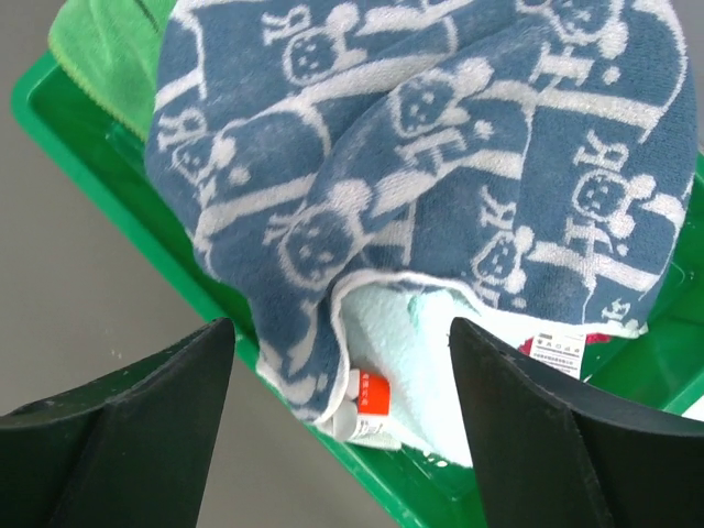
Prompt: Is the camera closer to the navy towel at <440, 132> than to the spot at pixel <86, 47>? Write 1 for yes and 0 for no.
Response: 1

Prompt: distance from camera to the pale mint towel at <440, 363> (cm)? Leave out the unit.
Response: 19.8

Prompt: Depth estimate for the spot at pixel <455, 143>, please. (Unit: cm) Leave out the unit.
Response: 16.2

